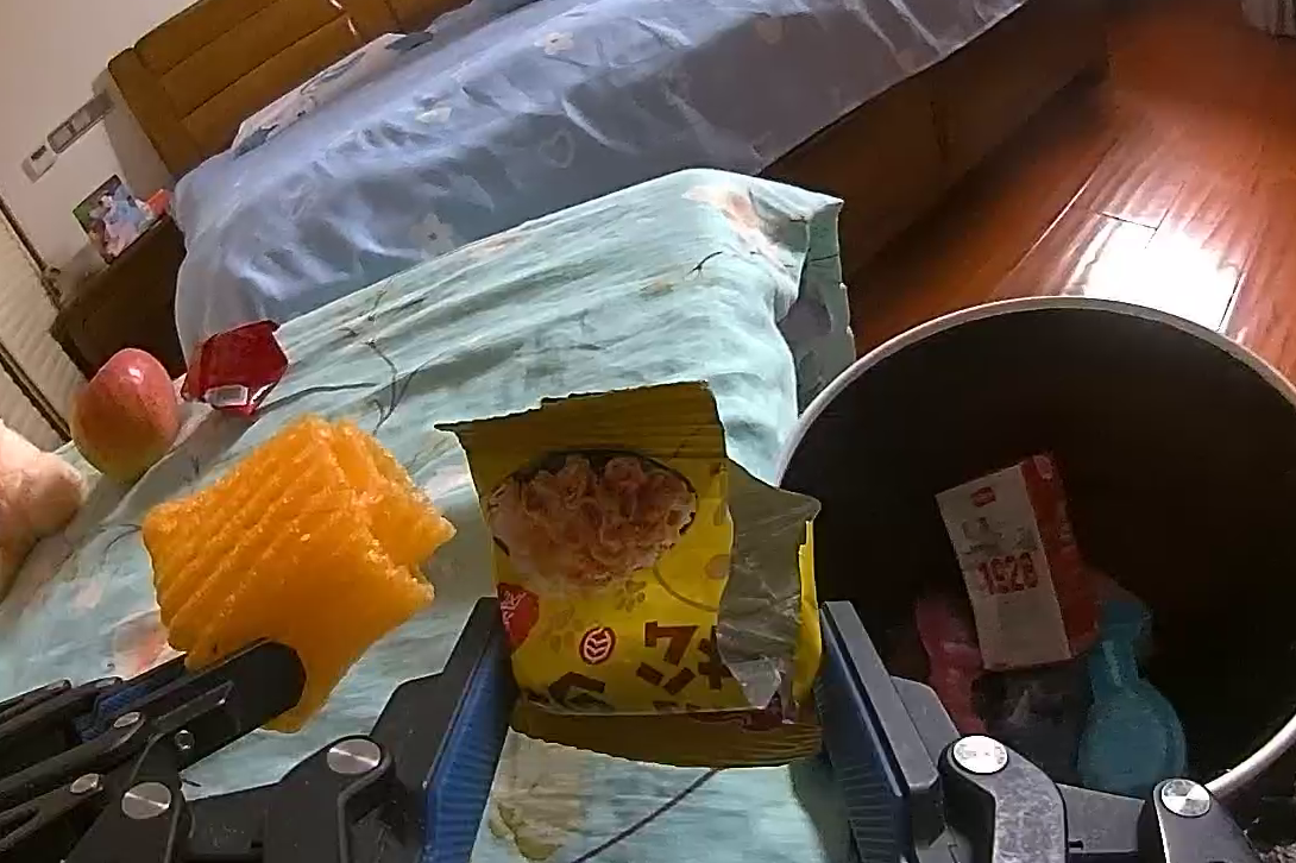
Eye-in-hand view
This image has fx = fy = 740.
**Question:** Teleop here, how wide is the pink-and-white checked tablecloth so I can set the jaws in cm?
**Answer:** The camera can't see the pink-and-white checked tablecloth from here.

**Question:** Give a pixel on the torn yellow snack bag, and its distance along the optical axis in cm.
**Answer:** column 645, row 564, 10.2 cm

